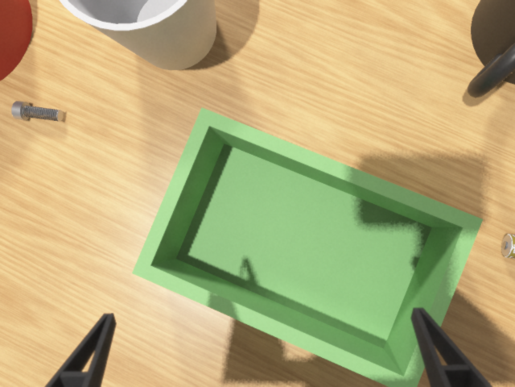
Which is nearer the gripper, the bolt or the bin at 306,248?

bin

how much further does the gripper need to advance to be level with the spot at 405,81
Give it in cm. Digits only.

19.2

Compute the lateral displacement of the spot at 405,81 from the center of the fingertips. Give it in cm. Digits only. Positive means right.

9.4

Estimate the distance from the fingertips to the spot at 81,257. Give it in cm. Digits only.

20.4

How far would my fingertips travel in a straight line to get to the spot at 278,80? Give it in cm. Digits only.

19.9

